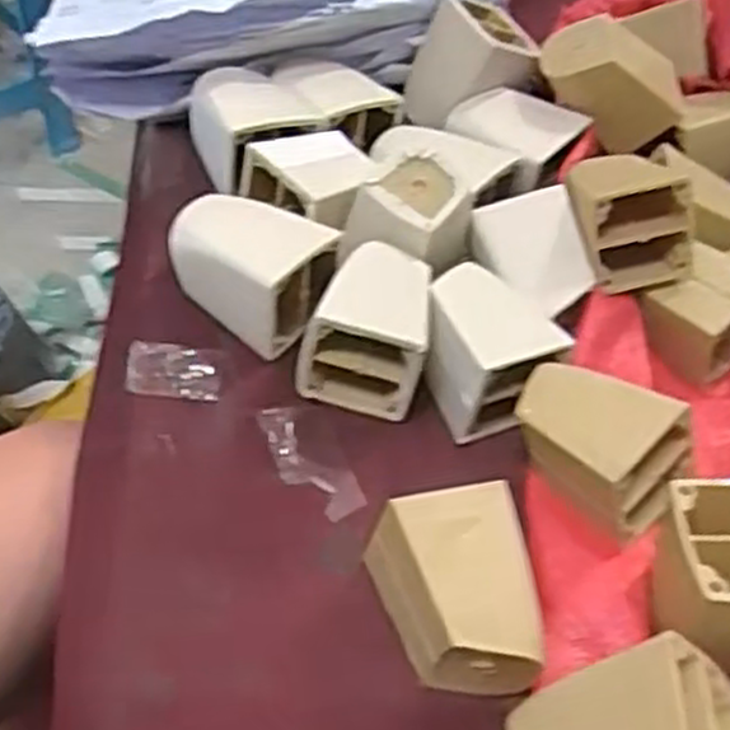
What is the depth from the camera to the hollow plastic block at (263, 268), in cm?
53.1
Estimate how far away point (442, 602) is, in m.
0.393
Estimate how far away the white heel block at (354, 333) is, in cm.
51.7
